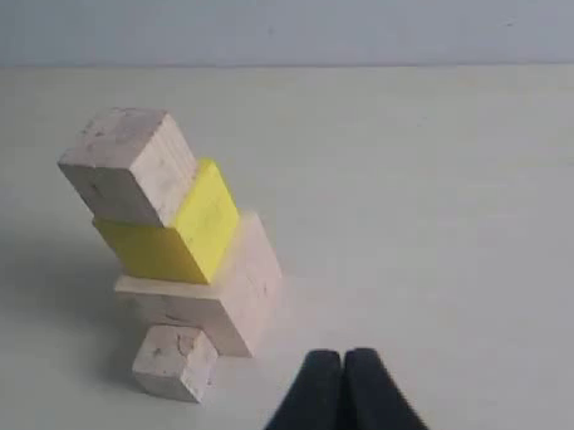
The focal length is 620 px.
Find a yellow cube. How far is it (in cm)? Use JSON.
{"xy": [184, 250], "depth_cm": 38.0}
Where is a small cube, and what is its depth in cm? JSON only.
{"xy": [176, 357], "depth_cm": 43.0}
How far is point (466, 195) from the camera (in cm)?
52.0
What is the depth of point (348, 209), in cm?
53.7
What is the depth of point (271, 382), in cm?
44.4
